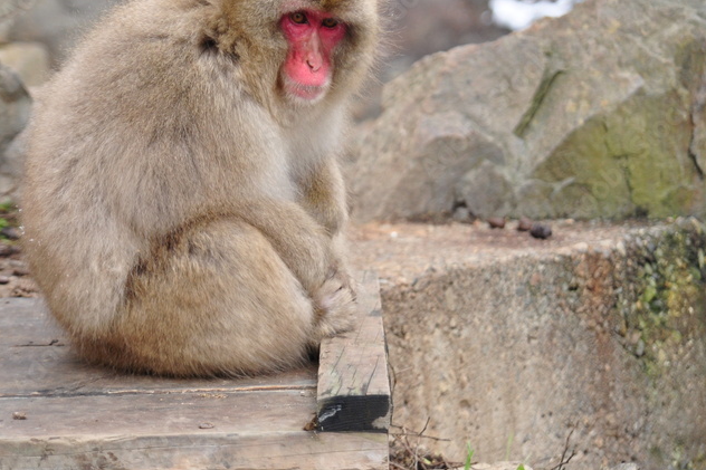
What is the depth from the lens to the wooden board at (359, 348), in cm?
216.8
